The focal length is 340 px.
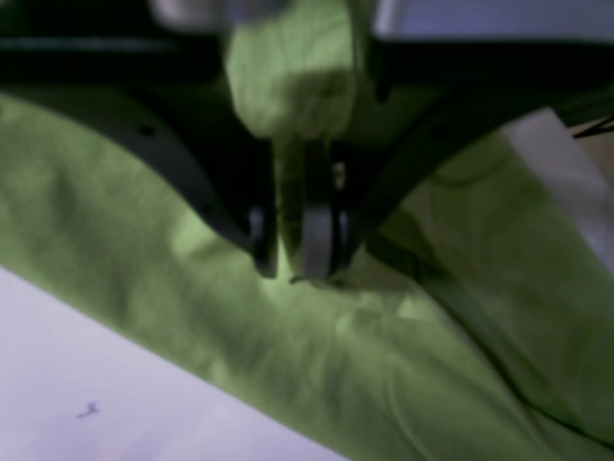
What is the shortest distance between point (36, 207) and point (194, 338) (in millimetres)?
81

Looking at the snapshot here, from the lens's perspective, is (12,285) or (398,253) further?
(398,253)

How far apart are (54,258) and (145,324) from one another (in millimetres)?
43

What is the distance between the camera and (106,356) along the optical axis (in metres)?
0.140

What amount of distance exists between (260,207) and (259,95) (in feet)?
0.275

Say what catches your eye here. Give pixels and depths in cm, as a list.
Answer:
- T-shirt (75,225): 13.5 cm

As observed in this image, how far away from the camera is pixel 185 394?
15.0 cm

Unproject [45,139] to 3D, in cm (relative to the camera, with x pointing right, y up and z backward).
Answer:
(-10.4, 3.6, -13.4)

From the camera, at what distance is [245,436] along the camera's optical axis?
158 millimetres

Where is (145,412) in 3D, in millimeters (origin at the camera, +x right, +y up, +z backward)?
(-69, -77, -144)

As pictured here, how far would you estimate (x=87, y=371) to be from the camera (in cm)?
13.7

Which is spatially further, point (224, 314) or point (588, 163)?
point (588, 163)

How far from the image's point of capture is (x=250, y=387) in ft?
0.507

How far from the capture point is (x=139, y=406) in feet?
0.471

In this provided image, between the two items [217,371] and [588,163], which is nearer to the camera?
[217,371]

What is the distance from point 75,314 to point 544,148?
26.4 centimetres

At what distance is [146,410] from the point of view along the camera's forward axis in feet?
0.474

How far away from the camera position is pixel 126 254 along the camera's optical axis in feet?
0.463
